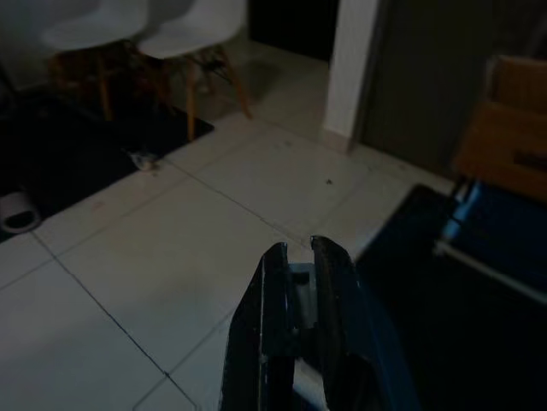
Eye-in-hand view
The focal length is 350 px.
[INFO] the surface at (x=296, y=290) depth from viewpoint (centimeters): 8.8
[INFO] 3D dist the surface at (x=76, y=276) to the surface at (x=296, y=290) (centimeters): 114.3
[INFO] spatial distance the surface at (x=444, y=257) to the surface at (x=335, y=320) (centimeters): 116.2
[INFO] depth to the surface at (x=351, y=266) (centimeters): 8.9
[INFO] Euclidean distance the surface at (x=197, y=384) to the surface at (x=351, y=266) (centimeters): 89.0
